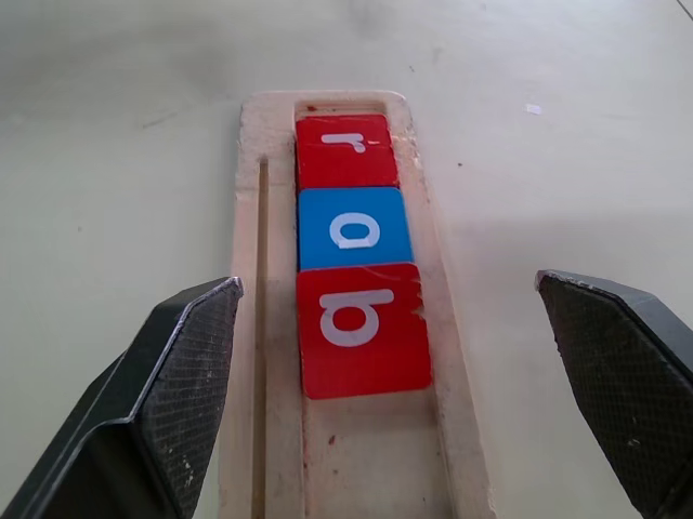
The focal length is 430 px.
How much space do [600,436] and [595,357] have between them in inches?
0.56

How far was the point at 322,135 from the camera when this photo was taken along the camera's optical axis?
144mm

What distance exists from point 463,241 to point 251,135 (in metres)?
0.08

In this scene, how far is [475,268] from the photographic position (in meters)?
0.13

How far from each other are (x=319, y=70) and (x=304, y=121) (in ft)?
0.13

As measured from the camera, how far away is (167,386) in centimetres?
6.3

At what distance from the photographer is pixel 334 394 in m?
0.10

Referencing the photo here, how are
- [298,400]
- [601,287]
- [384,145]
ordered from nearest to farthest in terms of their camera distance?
[601,287] < [298,400] < [384,145]

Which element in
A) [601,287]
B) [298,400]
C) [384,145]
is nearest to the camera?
[601,287]

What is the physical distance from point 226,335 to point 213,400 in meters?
0.01

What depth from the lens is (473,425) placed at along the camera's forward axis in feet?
0.36

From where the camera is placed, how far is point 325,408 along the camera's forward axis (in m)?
0.11

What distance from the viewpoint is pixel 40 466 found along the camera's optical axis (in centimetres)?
5.2

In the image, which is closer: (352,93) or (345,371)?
(345,371)

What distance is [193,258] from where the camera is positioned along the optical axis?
0.417 feet

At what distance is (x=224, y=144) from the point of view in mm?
151

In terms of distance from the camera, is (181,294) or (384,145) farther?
(384,145)

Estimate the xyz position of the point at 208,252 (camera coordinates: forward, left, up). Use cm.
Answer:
(12.9, 4.0, 0.2)

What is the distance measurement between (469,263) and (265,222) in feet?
0.21

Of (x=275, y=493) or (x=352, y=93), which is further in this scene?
(x=352, y=93)

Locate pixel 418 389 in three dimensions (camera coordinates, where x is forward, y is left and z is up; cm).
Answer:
(10.9, -2.0, -3.4)

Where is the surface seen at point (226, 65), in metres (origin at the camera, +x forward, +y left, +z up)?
(0.170, 0.046, 0.078)

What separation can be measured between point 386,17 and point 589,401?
7.08 inches
